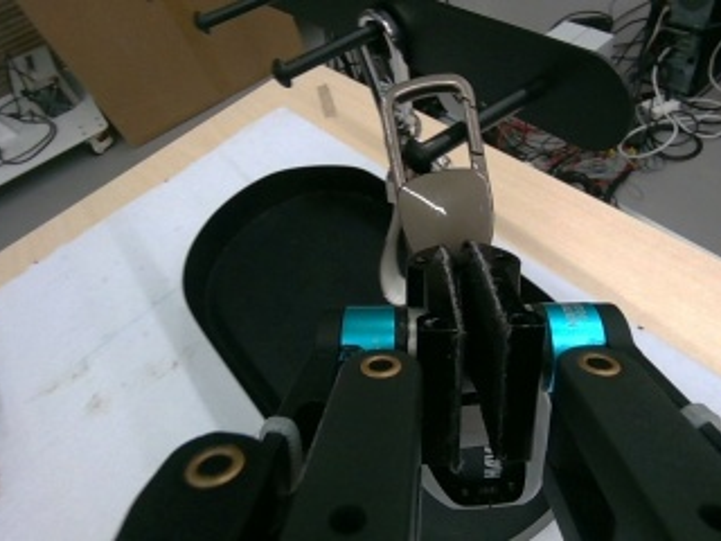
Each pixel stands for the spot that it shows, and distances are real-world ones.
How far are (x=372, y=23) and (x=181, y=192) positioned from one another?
33.2 centimetres

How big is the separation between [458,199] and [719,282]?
0.274 metres

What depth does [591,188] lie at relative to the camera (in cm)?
111.1

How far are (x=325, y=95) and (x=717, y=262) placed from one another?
38.7 cm

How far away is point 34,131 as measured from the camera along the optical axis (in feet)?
6.001

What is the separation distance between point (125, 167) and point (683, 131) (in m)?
1.691

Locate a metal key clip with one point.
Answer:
(444, 145)

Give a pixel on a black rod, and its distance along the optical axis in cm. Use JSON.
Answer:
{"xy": [314, 52], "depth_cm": 15.1}

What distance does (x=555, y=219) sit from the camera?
34.4 cm

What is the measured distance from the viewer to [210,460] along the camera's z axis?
5.6 centimetres

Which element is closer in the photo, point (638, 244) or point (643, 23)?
point (638, 244)

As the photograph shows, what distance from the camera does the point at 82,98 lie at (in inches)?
74.60

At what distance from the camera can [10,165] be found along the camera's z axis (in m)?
1.732

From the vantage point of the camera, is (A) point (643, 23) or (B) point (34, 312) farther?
(A) point (643, 23)

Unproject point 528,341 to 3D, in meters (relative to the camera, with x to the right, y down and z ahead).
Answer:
(0.026, 0.011, 0.073)

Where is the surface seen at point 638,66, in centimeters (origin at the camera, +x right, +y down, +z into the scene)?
(74.1, -54.5, 123.3)

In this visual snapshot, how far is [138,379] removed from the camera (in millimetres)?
335

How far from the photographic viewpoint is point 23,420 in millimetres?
341

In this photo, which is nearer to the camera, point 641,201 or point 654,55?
point 641,201
